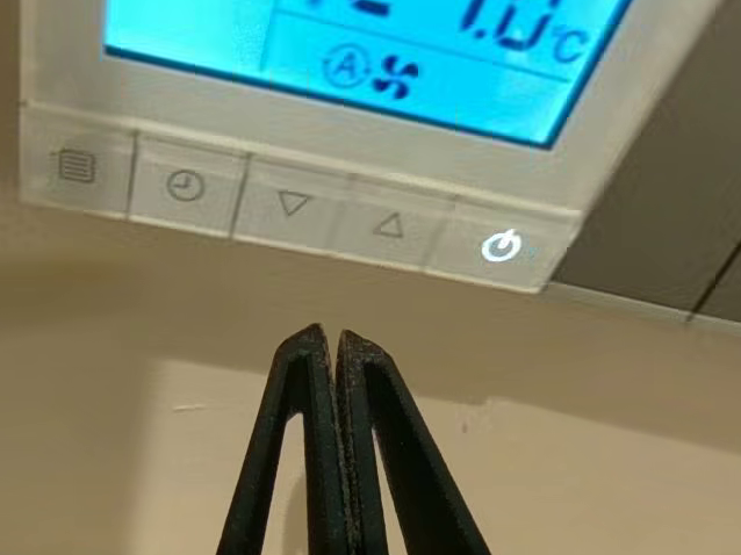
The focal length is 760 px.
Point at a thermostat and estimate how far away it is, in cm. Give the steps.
Location: (369, 105)
Edge pixels: (21, 120), (644, 120)
Size in pixels = 644 − 21 = 623 px
Real size ≈ 8.7 cm
Distance = focal length × real size ÷ size in pixels = 760 × 8.7 ÷ 623 = 10.6 cm
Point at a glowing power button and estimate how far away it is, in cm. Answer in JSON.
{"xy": [504, 244], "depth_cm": 11.9}
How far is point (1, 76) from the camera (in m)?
0.12
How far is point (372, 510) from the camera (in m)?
0.09
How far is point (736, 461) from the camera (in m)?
0.19
